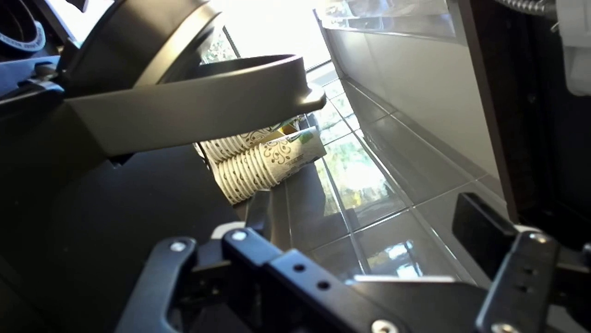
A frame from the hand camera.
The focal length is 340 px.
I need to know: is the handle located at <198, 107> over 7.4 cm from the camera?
yep
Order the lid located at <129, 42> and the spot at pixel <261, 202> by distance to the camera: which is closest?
the spot at pixel <261, 202>
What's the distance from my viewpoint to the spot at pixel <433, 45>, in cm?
approximately 47.3 cm
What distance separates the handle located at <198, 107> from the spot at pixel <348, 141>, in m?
approximately 0.741 m
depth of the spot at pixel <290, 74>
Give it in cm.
approximately 19.4 cm
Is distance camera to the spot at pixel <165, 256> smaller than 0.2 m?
yep
